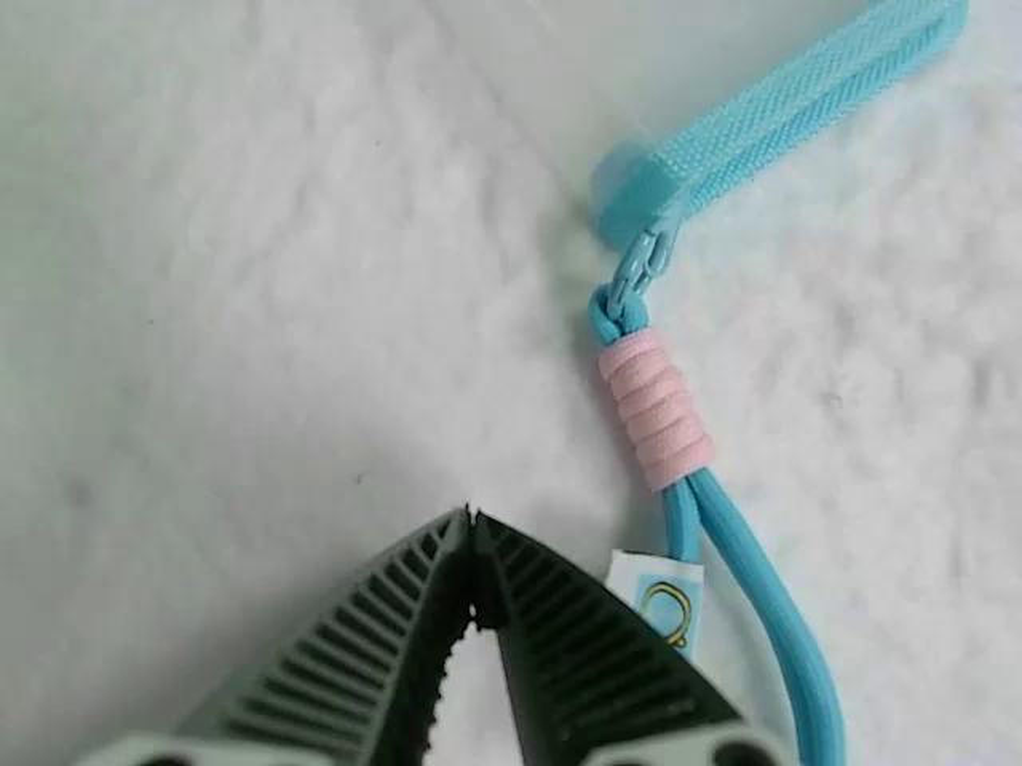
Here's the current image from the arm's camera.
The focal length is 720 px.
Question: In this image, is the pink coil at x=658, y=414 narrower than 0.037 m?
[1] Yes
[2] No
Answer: [1]

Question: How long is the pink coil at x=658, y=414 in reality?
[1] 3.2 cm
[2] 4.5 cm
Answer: [1]

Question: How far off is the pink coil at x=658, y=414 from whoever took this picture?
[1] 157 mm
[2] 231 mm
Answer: [1]

